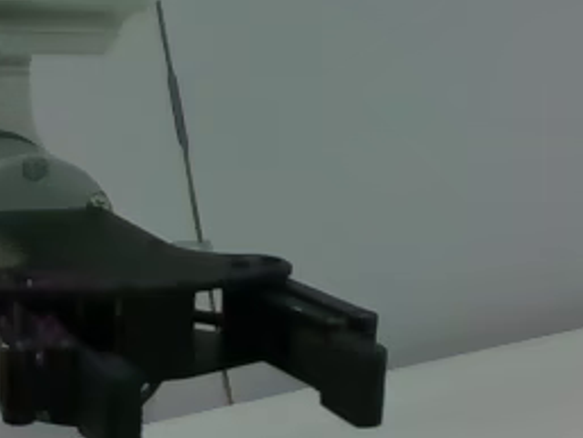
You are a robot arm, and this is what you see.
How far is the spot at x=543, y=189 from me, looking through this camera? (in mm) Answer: Roughly 871 millimetres from the viewpoint.
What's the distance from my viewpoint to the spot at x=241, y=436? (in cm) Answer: Depth: 76.3 centimetres.
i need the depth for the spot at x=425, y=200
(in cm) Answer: I'd say 85.8 centimetres.
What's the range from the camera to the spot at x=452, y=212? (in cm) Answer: Looks like 86.2 centimetres.
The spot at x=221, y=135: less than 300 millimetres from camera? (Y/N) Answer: N
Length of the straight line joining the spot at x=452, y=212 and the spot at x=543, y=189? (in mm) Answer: They're about 59 millimetres apart.
